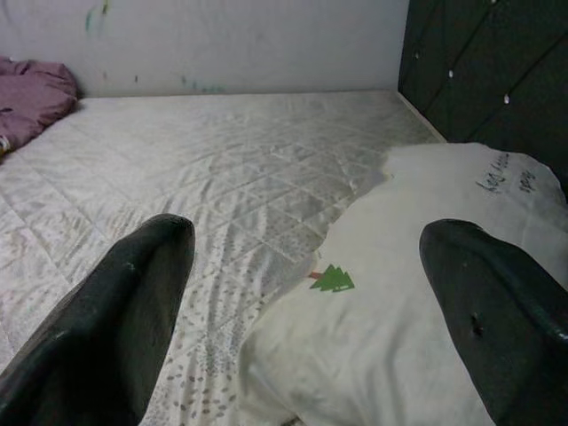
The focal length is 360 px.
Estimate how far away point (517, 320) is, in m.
0.06
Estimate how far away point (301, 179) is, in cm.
85.8
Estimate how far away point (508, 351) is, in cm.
6.6
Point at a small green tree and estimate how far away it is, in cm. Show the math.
Pixel: (333, 280)
Endpoints: (311, 278), (351, 278)
Apparent size = 351 − 311 = 40 px
True size ≈ 4.6 cm
Depth = focal length × true size ÷ apparent size = 360 × 4.6 ÷ 40 = 41.4 cm
